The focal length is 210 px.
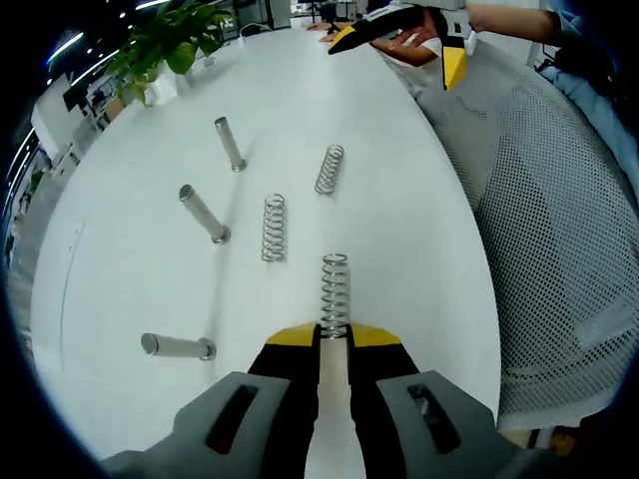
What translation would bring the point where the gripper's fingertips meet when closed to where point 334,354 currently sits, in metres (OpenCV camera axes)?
(0.001, 0.017, 0.001)

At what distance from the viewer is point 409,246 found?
15.1 centimetres

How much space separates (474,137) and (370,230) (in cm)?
18.3

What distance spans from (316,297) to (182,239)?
0.430ft

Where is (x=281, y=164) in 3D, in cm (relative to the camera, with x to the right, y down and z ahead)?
(-4.6, -6.9, 19.8)

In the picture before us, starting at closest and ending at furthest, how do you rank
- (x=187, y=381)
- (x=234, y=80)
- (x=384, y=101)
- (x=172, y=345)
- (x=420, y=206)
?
(x=172, y=345), (x=187, y=381), (x=420, y=206), (x=384, y=101), (x=234, y=80)

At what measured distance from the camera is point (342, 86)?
296mm

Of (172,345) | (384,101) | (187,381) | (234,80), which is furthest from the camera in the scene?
(234,80)

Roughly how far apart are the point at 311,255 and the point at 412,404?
0.387 feet

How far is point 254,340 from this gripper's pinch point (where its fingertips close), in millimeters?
54

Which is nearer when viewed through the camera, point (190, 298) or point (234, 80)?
point (190, 298)

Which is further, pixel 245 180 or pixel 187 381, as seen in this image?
pixel 245 180

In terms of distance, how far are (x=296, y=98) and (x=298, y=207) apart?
21.4 centimetres

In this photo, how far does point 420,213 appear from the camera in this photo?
16.6 cm

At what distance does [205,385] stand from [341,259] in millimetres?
138

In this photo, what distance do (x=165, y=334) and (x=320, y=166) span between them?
8.07 inches

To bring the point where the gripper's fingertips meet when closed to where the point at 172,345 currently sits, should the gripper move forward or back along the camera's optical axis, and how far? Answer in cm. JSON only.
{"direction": "back", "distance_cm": 4.0}

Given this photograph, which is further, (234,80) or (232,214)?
(234,80)

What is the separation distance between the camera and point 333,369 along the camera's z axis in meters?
0.111

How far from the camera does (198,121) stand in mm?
267

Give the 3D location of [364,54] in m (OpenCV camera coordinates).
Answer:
(0.106, -0.514, 0.438)

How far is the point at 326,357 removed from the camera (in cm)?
11.5

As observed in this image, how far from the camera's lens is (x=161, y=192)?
190mm

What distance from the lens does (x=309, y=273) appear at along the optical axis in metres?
0.143

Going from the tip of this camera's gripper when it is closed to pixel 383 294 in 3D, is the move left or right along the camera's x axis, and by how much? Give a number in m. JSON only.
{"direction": "right", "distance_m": 0.034}

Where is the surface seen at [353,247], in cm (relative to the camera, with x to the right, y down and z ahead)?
(1.9, 1.0, 15.2)

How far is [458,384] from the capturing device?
0.318 feet
